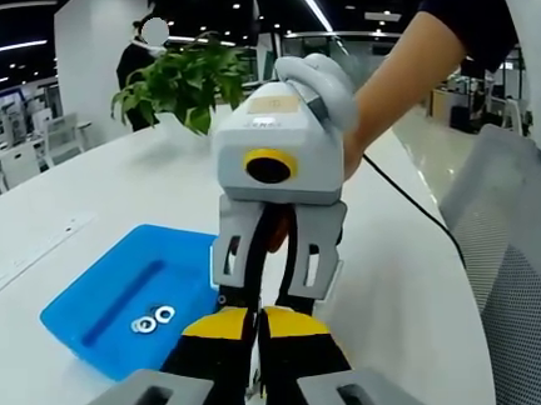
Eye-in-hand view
The real-world distance between the container seen at 104,308 and pixel 343,93 is approximately 0.281 m.
Of pixel 343,93 and pixel 306,261, the more remote from the camera is pixel 306,261.
Along the camera's viewing axis, the container seen at 104,308 is 0.216 m out.
